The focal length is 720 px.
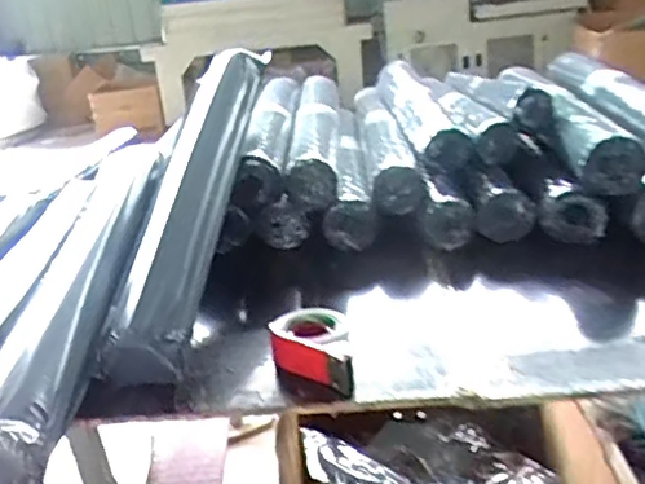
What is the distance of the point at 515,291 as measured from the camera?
1.48 metres

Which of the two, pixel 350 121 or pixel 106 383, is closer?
pixel 106 383

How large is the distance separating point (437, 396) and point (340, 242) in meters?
0.57

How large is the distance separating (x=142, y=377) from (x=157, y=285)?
0.513 ft

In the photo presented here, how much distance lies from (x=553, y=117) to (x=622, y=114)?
1.023 feet

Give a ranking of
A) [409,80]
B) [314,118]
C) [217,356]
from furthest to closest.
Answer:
[409,80], [314,118], [217,356]

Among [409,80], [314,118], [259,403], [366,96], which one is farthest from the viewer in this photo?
[366,96]

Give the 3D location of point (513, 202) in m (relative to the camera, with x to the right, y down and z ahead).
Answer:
(0.377, -0.078, 1.449)

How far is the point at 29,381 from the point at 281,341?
1.173ft

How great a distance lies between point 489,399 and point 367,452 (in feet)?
3.17

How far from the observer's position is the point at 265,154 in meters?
1.54

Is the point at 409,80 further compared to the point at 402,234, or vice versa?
the point at 409,80

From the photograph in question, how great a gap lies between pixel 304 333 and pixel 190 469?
86.7cm

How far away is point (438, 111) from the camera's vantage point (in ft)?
6.02

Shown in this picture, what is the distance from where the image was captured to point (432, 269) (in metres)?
1.51

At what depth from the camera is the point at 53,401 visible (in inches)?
36.30

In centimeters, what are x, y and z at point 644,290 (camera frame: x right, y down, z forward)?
(61.6, 9.3, 142.4)

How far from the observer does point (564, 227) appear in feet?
4.62

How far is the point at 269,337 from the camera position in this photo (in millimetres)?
1096

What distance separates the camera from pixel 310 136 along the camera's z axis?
1657 mm

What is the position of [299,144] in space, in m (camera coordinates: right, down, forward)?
(-0.053, -0.222, 1.644)

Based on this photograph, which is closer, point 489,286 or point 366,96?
point 489,286

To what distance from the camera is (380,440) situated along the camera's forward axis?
6.272 feet
